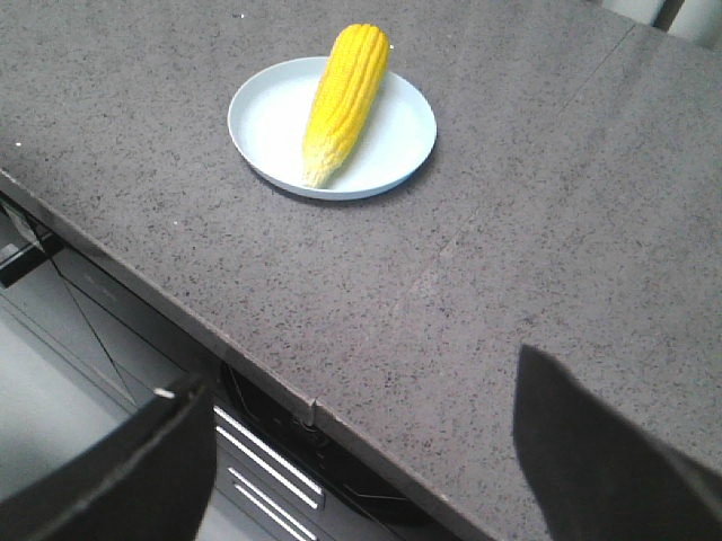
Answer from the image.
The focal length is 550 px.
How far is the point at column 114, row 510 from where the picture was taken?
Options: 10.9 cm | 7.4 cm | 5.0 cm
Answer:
7.4 cm
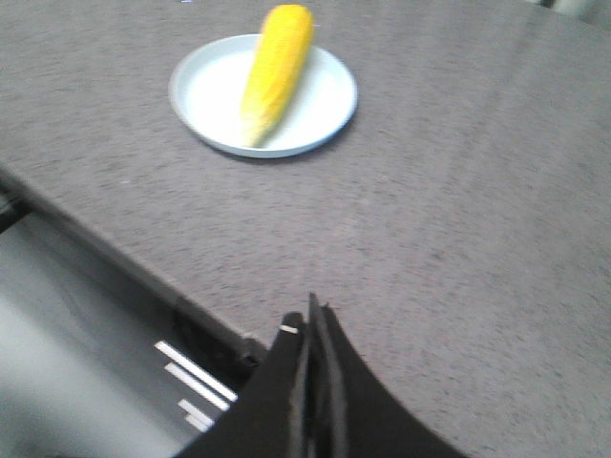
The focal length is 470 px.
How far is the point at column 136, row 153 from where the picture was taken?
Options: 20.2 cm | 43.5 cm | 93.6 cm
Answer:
43.5 cm
